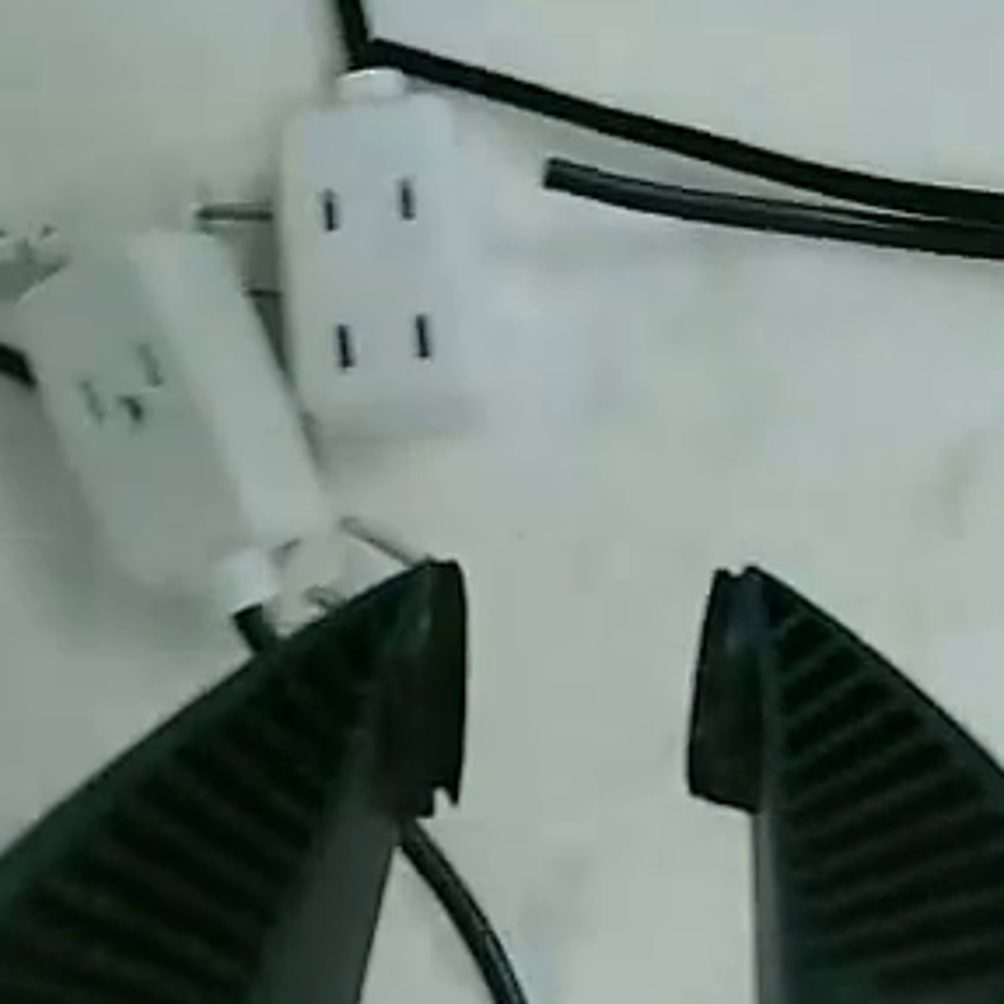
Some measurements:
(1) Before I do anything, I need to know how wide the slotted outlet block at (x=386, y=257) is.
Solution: Roughly 1.1 inches.
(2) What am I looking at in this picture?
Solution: Two dark ribbed gripper fingers are open over a pale surface with white slotted blocks and black cables on it.
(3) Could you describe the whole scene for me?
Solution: A pale, slightly smudged surface holds two white plug-like blocks on the left, one upright and one tilted, with metal prongs near them. Black cables run across the upper right, and another curves along the bottom. A pair of dark, ridged gripper fingers reaches in from the lower corners with an empty gap between the tips.
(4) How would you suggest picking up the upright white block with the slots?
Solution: Grip it gently by its left and right sides, keeping clear of the metal prongs beside it.
